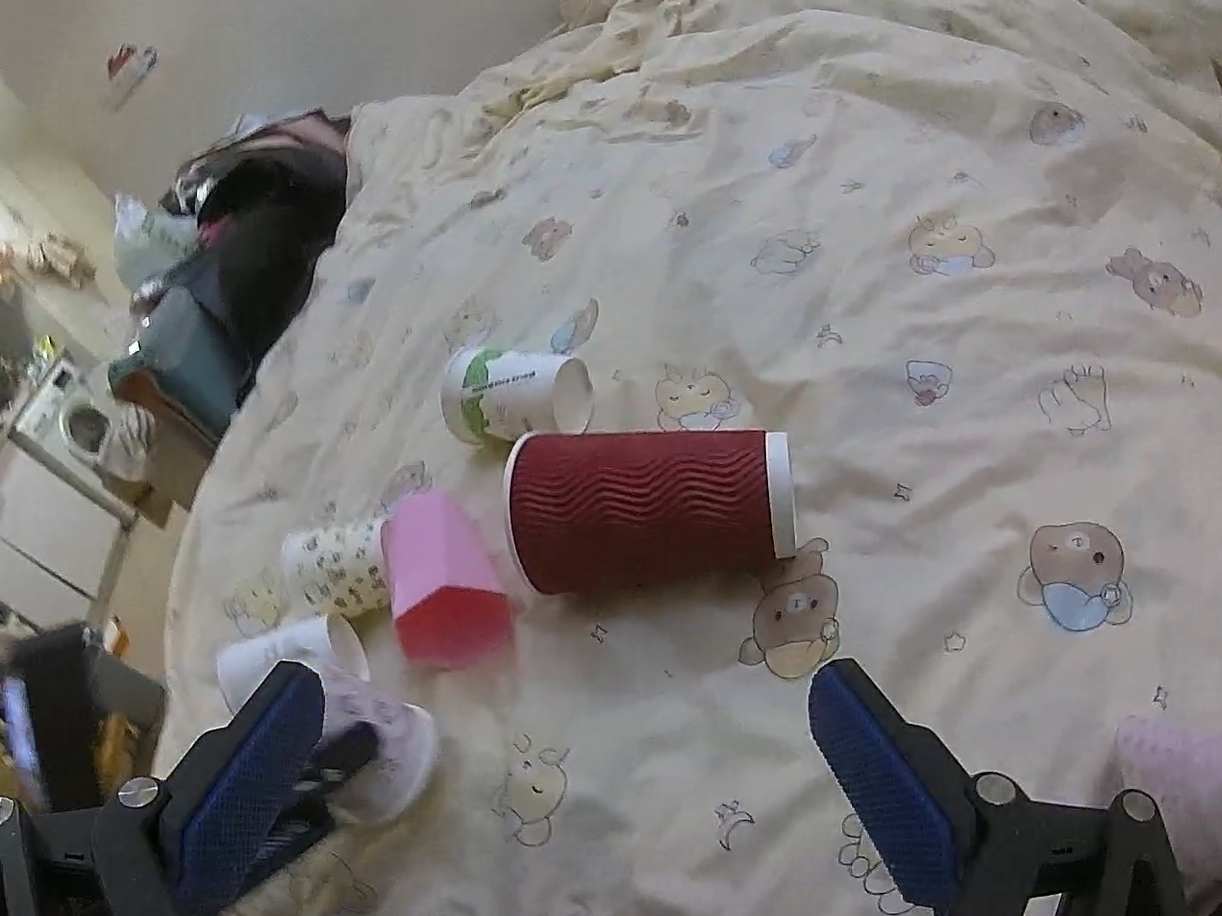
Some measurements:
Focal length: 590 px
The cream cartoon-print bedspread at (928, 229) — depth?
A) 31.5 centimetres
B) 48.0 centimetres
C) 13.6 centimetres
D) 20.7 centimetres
A)

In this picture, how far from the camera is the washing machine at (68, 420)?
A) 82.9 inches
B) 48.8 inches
A)

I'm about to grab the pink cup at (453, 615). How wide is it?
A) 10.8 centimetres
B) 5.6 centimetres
B)

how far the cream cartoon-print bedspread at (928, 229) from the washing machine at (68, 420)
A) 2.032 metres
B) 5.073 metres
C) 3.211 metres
C)

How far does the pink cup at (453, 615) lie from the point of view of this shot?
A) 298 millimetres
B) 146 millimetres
A)

